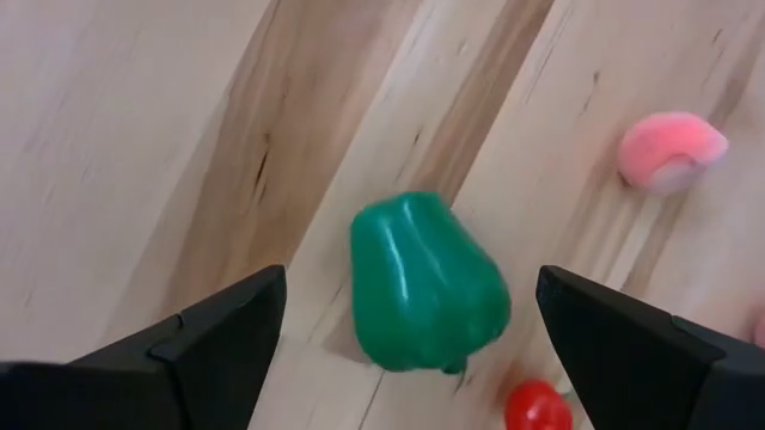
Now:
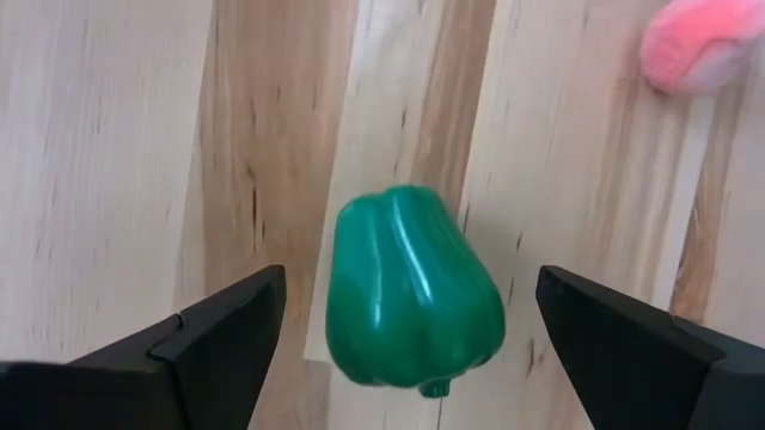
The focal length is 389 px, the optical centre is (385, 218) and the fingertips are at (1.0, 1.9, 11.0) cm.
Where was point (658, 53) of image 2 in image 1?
[634, 149]
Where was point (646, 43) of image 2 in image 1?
[625, 141]
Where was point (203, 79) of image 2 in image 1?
[251, 40]
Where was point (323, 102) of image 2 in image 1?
[352, 97]
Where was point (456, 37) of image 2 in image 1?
[480, 83]
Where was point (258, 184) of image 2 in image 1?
[271, 149]
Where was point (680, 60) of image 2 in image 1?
[649, 161]
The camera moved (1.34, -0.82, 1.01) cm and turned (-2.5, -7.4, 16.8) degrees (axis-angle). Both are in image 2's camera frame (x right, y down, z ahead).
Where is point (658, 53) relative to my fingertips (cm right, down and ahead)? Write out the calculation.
Same point in image 1: (634, 149)
Lens distortion: small
With the camera's turn undone = (634, 149) rotated by (2.5, 7.4, -16.8) degrees = (677, 39)
Disparity in x = 677 - 658 = 19 px
Pixels from centre = 677 - 385 = 292 px
Depth = (focal length × move right - pixels from centre × move ahead) / disparity = (389 × 1.34 - 292 × 1.01) / 19 = (521.26 - 294.92) / 19 = 226.34 / 19 = 11.9 cm
Right of the camera ≈ 8.5 cm
Down from the camera ≈ -5.1 cm
From the fingertips = (right, down, depth) - fingertips = (8.5, -5.1, 11.9) - (1.0, 1.9, 11.0) = (7.5, -7.0, 0.9) cm
Between the fingers? no
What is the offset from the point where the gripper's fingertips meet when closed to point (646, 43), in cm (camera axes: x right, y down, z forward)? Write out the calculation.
Same point in image 1: (625, 141)
Lens distortion: small
With the camera's turn undone = (625, 141) rotated by (2.5, 7.4, -16.8) degrees = (664, 34)
Disparity in x = 664 - 646 = 18 px
Pixels from centre = 664 - 385 = 279 px
Depth = (focal length × move right - pixels from centre × move ahead) / disparity = (389 × 1.34 - 279 × 1.01) / 18 = (521.26 - 281.79) / 18 = 239.47 / 18 = 13.3 cm
Right of the camera ≈ 9.1 cm
Down from the camera ≈ -6.1 cm
From the fingertips = (right, down, depth) - fingertips = (9.1, -6.1, 13.3) - (1.0, 1.9, 11.0) = (8.1, -8.0, 2.3) cm
Between the fingers? no
